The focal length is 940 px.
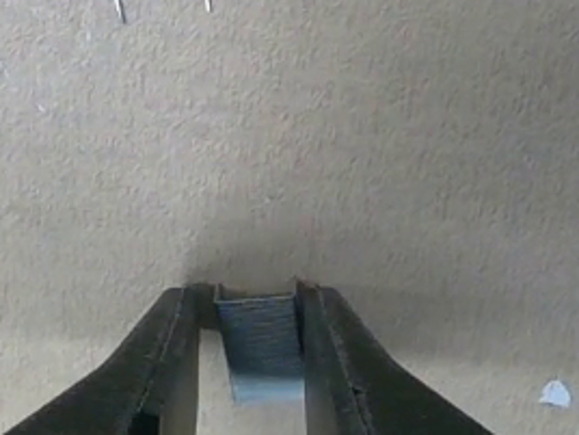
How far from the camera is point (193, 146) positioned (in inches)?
5.48

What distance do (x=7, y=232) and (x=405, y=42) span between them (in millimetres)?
69

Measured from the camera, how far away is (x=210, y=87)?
0.440 ft

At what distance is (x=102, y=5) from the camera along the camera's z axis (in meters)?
0.13

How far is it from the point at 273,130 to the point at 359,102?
13mm

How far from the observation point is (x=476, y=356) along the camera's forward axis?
0.514ft

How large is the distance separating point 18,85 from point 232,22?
0.108 feet

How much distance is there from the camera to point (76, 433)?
0.285 ft

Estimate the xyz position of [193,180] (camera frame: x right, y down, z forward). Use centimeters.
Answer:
(-1.5, -0.6, 14.2)

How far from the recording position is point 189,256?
149 millimetres

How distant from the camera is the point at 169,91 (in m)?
0.14

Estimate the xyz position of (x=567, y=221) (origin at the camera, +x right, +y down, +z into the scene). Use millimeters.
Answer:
(42, 1, 143)

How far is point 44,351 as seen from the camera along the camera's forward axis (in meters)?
0.16

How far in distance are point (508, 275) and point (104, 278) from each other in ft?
0.21

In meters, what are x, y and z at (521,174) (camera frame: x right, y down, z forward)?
(0.034, -0.006, 0.139)

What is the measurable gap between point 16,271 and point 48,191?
1.7 centimetres

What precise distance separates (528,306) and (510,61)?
0.137 ft

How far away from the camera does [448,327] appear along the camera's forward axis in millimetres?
154
